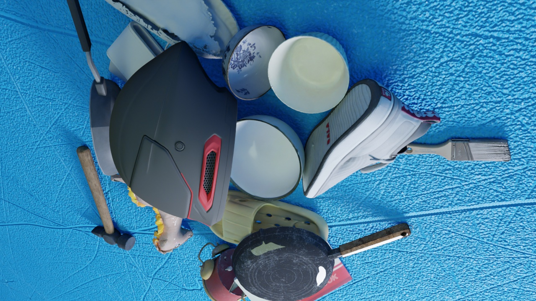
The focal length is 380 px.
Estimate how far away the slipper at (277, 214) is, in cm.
75.7
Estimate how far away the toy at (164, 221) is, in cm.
83.5
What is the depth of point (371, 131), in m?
0.550
